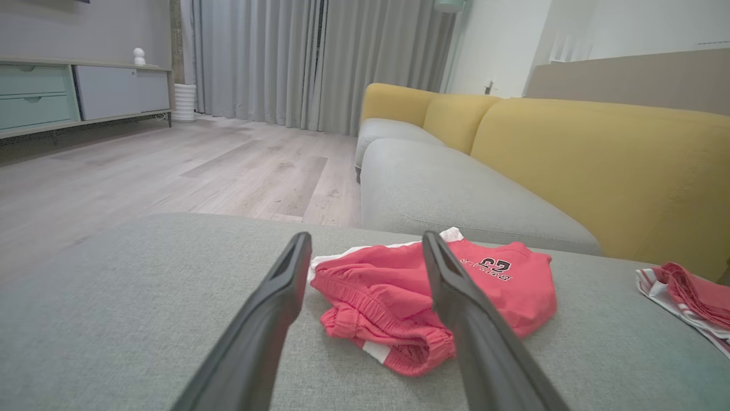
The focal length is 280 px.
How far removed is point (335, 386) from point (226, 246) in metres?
0.223

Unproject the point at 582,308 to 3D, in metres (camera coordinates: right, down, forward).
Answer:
(0.250, 0.104, 0.313)

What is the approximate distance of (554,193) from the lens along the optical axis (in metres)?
0.915

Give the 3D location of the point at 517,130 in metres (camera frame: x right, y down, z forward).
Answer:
(0.664, -0.380, 1.202)

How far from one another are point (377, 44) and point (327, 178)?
224.2 cm

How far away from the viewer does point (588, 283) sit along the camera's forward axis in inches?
14.59

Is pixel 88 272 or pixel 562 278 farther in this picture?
pixel 562 278

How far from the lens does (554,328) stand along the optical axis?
0.901ft

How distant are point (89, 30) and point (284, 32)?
1.792m

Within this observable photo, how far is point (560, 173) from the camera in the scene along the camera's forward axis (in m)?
0.904

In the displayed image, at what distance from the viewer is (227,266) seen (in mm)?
300

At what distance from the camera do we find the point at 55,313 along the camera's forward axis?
0.218 m

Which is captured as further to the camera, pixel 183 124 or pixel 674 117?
pixel 183 124

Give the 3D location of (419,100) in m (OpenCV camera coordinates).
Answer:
(0.511, -1.100, 2.606)

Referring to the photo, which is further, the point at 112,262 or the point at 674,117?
the point at 674,117

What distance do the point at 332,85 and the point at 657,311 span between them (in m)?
3.536

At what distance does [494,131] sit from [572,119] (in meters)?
0.494

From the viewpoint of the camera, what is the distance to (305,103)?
11.154 feet

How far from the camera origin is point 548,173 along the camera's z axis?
96.0 cm

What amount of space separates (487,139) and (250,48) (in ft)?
9.813

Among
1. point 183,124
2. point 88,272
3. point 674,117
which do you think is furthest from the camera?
point 183,124

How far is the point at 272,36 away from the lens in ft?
10.180

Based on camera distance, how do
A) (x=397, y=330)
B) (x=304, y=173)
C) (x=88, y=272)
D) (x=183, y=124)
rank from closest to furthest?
(x=397, y=330) < (x=88, y=272) < (x=304, y=173) < (x=183, y=124)
